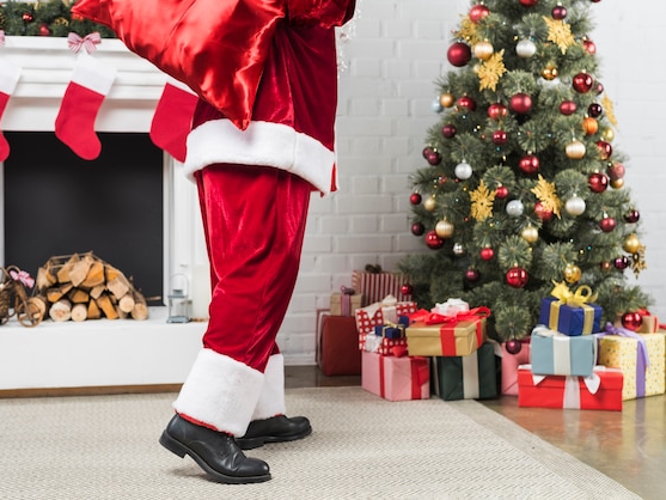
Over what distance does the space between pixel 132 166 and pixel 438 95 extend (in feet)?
4.40

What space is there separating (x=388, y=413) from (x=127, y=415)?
0.83 metres

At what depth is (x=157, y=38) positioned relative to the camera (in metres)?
2.08

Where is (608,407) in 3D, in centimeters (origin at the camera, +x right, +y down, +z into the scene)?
(91, 52, 293)

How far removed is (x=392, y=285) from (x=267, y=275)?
1.62m

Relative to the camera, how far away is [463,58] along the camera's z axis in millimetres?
3431

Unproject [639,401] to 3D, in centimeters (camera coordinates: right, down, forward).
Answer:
(107, 53, 311)

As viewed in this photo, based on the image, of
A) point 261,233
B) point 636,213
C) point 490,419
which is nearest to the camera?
point 261,233

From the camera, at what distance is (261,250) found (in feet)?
6.92

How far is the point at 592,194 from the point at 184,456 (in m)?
1.81

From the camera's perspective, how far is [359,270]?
3.90m

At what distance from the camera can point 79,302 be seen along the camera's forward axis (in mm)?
3260

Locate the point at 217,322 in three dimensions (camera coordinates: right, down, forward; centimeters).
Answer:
(-28, 17, 212)

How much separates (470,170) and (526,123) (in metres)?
0.26

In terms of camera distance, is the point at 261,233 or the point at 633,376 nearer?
the point at 261,233

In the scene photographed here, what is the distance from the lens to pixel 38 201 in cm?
359

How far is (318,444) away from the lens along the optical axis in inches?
97.4

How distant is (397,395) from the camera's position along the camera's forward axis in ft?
10.1

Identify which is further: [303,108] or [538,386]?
[538,386]

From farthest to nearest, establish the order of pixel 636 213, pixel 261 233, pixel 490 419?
pixel 636 213, pixel 490 419, pixel 261 233

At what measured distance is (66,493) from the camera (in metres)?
2.01

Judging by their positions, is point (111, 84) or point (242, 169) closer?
point (242, 169)

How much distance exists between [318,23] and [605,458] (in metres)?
1.35
